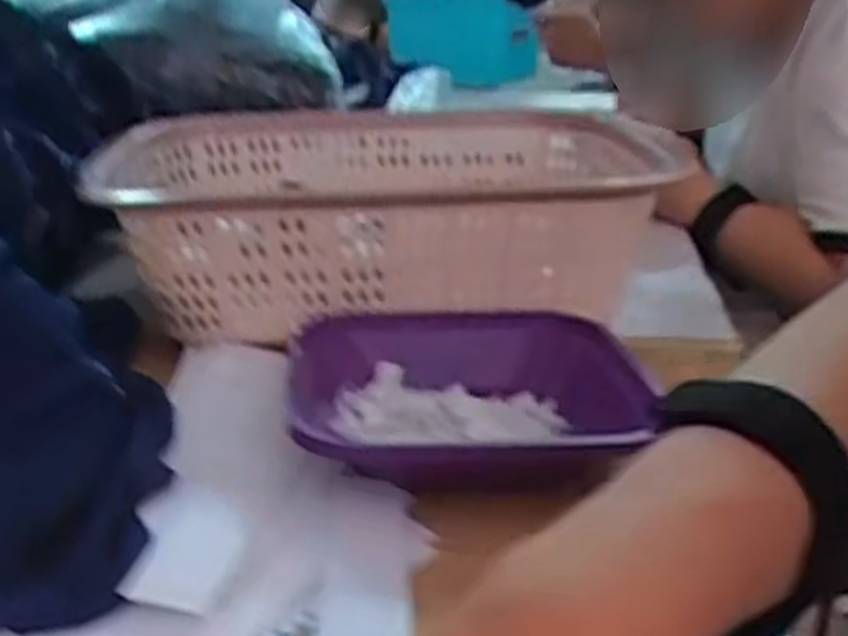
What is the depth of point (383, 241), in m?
0.550
